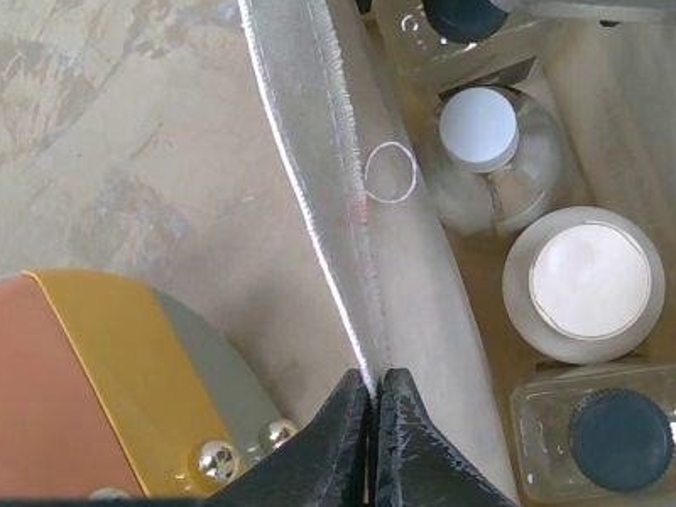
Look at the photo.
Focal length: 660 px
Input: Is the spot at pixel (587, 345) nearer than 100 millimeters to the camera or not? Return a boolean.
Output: false
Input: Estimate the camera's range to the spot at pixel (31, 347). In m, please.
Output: 0.269 meters
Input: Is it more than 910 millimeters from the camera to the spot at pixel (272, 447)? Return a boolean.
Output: false
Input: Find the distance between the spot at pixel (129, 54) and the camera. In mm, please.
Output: 505 millimeters
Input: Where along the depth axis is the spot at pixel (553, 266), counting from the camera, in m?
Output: 0.251 meters
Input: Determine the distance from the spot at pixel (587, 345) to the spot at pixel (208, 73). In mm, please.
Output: 342 millimeters
